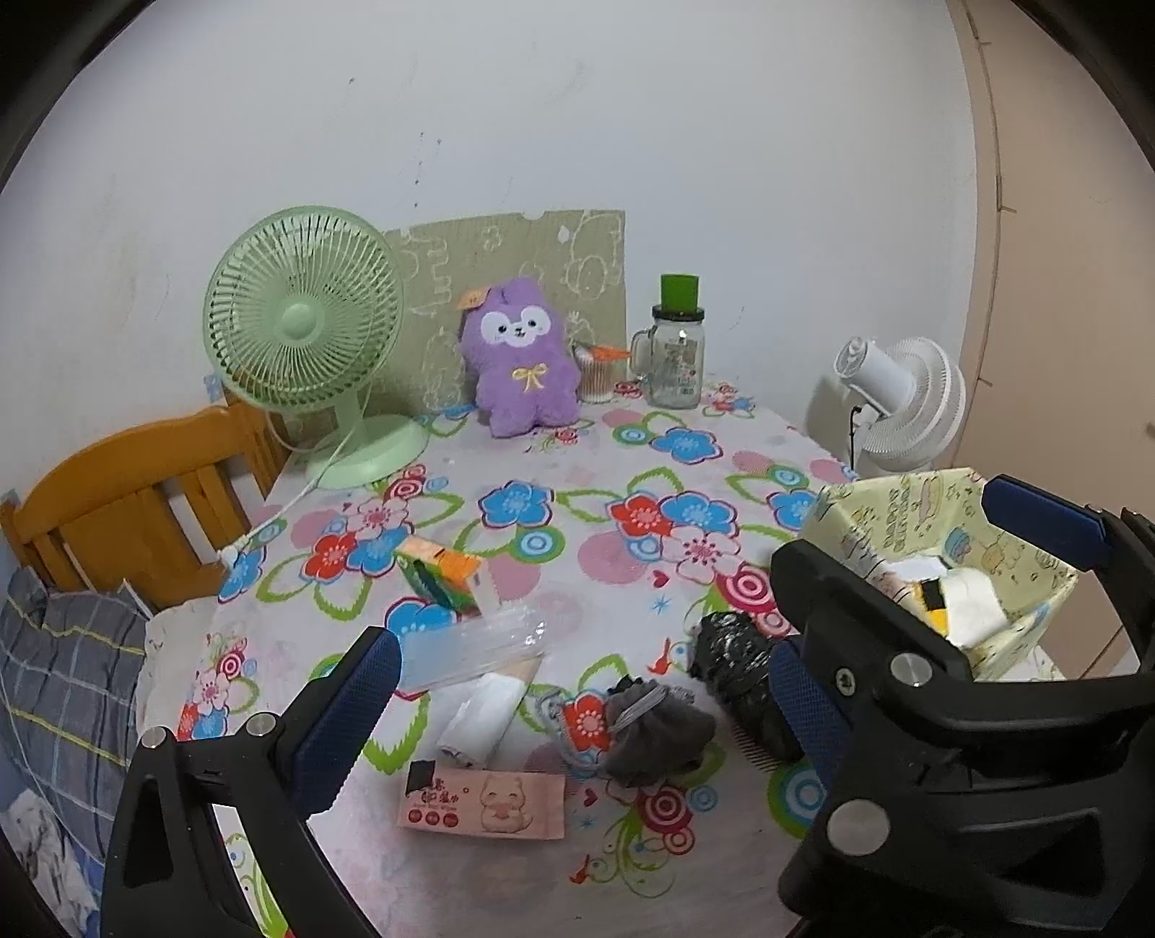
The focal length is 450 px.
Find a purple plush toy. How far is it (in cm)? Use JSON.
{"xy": [511, 340], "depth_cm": 53.0}
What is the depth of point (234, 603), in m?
0.320
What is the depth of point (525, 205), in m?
0.522
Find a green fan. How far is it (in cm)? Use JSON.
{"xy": [302, 301], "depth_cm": 31.8}
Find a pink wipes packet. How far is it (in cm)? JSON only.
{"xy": [523, 806], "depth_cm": 19.5}
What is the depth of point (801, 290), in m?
0.707
